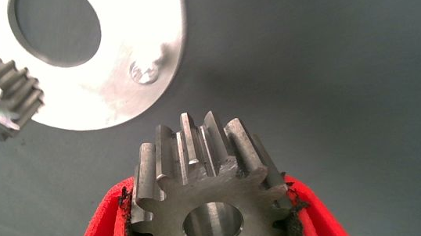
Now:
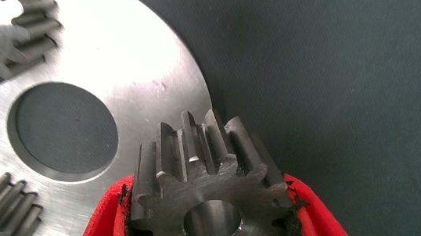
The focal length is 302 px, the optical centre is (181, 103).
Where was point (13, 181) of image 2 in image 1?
[17, 68]
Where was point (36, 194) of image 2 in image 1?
[36, 79]
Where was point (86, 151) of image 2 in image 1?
[76, 44]
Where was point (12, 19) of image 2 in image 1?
out of view
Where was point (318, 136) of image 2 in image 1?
[282, 38]
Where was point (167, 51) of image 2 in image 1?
out of view
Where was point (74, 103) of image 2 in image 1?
out of view
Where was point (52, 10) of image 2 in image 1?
out of view
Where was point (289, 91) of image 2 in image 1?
out of view
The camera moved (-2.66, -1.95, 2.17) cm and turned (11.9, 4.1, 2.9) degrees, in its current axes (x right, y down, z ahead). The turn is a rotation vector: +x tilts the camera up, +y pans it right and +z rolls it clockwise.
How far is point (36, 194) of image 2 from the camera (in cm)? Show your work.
Same point in image 1: (36, 79)
Lens distortion: small
Corrected for the turn = (36, 79) rotated by (-11.9, -4.1, -2.9) degrees = (8, 151)
Shift in y = 151 - 194 = -43 px
Pixels from centre = 151 - 103 = 48 px
Depth = (focal length * move down - pixels from centre * move ahead) / shift = (302 * (-1.95) - 48 * 2.17) / (-43) = (-588.9 - 104.16) / (-43) = -693.06 / (-43) = 16.1 cm
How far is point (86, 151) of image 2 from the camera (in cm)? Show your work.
Same point in image 1: (76, 44)
Lens distortion: small
Corrected for the turn = (76, 44) rotated by (-11.9, -4.1, -2.9) degrees = (52, 113)
Shift in y = 113 - 151 = -38 px
Pixels from centre = 113 - 103 = 10 px
Depth = (focal length * move down - pixels from centre * move ahead) / shift = (302 * (-1.95) - 10 * 2.17) / (-38) = (-588.9 - 21.7) / (-38) = -610.6 / (-38) = 16.1 cm
